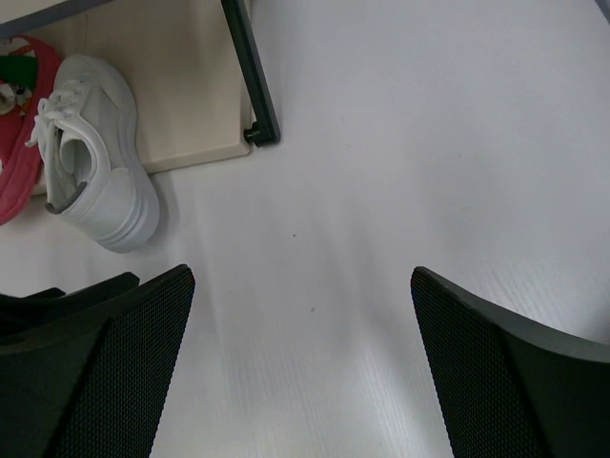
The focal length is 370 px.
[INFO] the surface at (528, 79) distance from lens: 13 inches
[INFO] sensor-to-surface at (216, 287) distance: 14 inches
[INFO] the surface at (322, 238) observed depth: 14 inches
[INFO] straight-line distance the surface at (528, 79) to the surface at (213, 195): 12 inches
